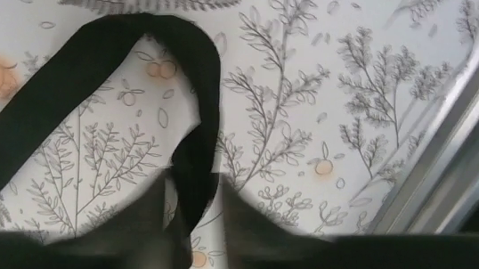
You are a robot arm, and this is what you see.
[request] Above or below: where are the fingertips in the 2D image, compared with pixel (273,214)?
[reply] above
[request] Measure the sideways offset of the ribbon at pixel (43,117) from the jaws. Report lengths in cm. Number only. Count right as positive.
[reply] -7.6
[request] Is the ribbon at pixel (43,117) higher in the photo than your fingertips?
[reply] yes
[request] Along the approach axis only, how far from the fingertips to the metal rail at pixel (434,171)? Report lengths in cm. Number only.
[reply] 1.9
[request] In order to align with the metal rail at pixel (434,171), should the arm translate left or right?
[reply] right
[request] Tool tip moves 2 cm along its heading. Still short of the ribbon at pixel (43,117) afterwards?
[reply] yes
